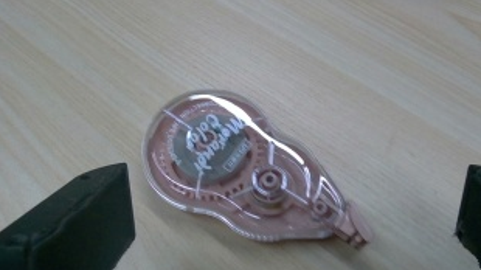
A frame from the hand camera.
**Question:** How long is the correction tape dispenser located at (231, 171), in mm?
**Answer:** 79 millimeters.

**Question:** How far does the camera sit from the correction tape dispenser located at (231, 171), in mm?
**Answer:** 128 millimeters.

